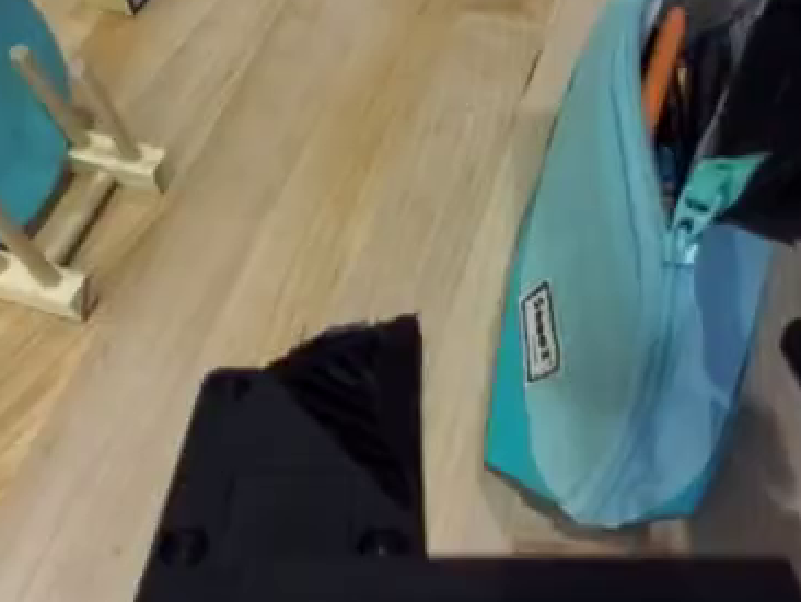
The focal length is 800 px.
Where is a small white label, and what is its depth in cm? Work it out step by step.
Location: (535, 309)
Opposite edges: (535, 288), (544, 377)
Size in pixels = √((544 − 535)² + (377 − 288)²) = 89 px
Physical size ≈ 3.2 cm
Depth = focal length × physical size / size in pixels = 800 × 3.2 / 89 = 28.8 cm
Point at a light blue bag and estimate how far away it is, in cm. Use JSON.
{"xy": [633, 298], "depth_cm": 22.7}
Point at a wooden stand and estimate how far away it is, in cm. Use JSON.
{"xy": [20, 272], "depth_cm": 32.0}
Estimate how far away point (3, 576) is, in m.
0.28
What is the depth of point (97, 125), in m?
0.36
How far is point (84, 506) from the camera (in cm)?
29.1
